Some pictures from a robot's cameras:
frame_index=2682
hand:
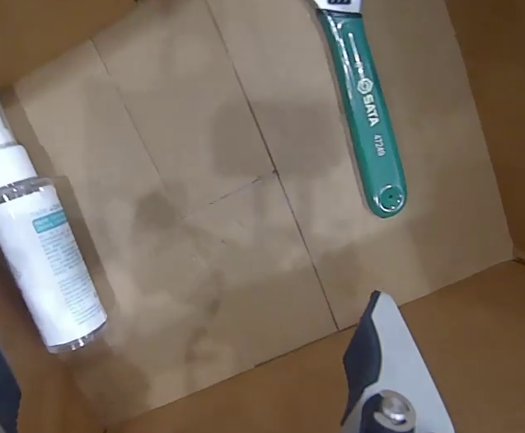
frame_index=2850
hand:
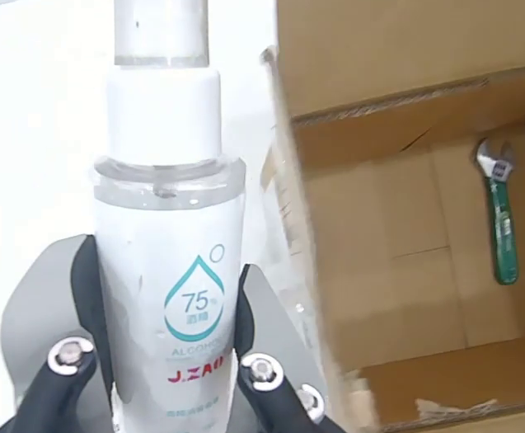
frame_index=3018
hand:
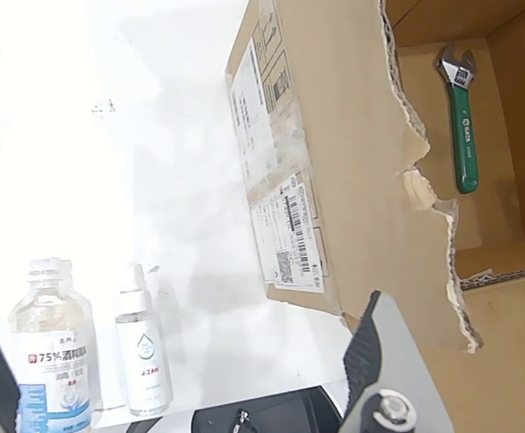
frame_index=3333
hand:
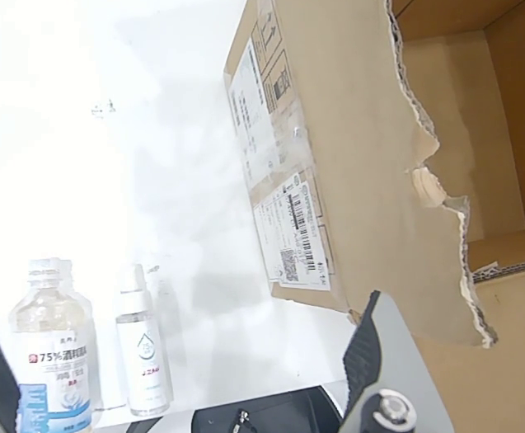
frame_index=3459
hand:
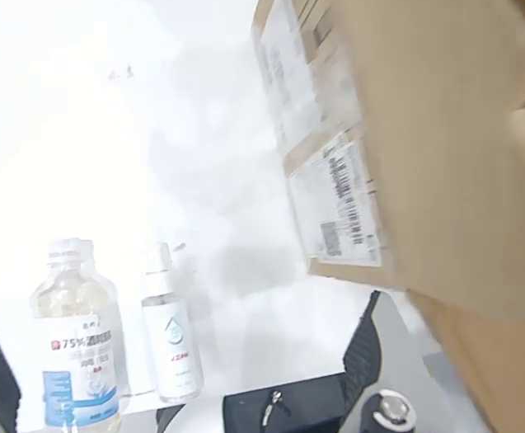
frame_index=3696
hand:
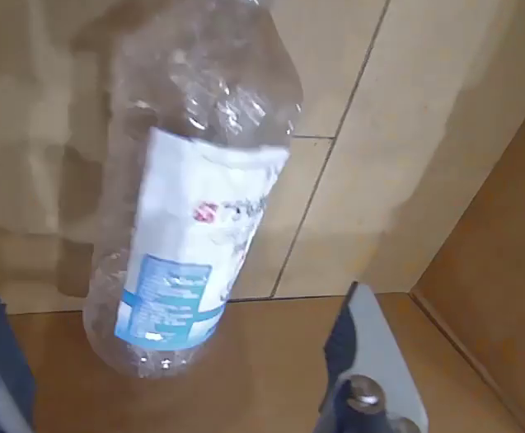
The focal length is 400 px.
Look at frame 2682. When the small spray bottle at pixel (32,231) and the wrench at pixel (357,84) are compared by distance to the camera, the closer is the small spray bottle.
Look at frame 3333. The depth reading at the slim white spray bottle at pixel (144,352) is 13.0 inches.
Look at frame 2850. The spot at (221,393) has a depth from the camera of 4.7 inches.
